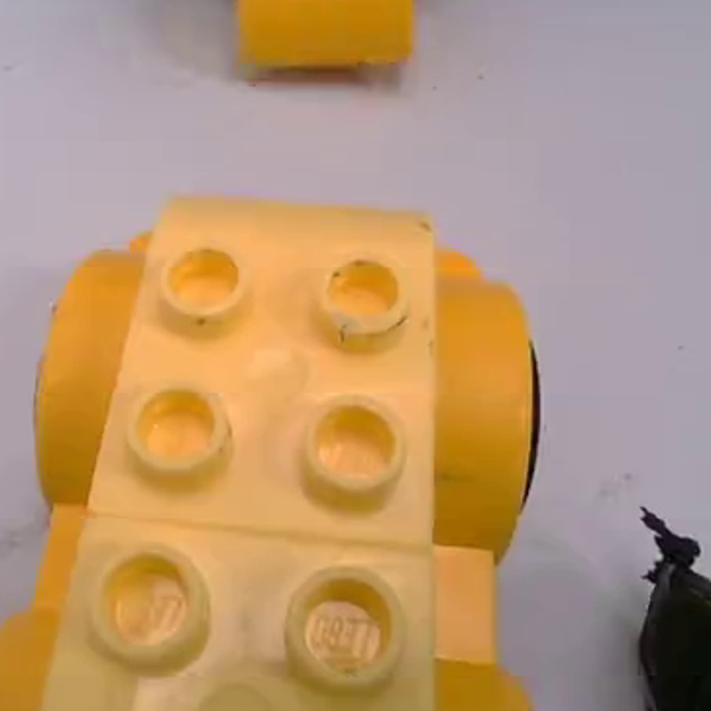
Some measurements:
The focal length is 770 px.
Query: How much space is there between your fingertips and the yellow brick at pixel (275,393) in cm? Answer in a sentence.
Result: The distance from the fingertips to the yellow brick at pixel (275,393) is 3.6 cm.
